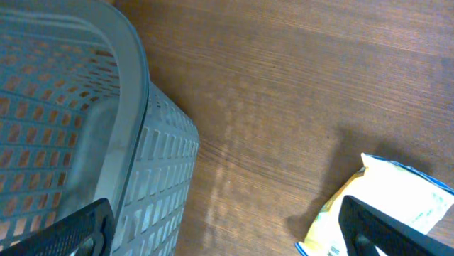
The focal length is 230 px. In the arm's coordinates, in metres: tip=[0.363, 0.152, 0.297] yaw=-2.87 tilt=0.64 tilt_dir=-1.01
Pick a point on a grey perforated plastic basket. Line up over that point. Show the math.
Grey perforated plastic basket: pixel (98, 135)
Spot straight below the gripper: (264, 176)
Error right in the image ≈ -0.311 m
Error up in the image ≈ 0.071 m
Image right, in the arm's axes = (cos(yaw), sin(yaw)) = (cos(-2.87), sin(-2.87)) = (-0.963, -0.268)
Image up, in the arm's axes = (-sin(yaw), cos(yaw)) = (0.268, -0.963)
Move = error right · image right + error up · image up = -0.311 · (-0.963, -0.268) + 0.071 · (0.268, -0.963) = (0.319, 0.015) m
Goal = tip + move = (0.363, 0.152) + (0.319, 0.015) = (0.682, 0.167) m
Length of the move = √(0.319² + 0.015²) = 0.319 m
Lined up to begin with (within 0.02 m)? 0.319 ≥ 0.02, so no
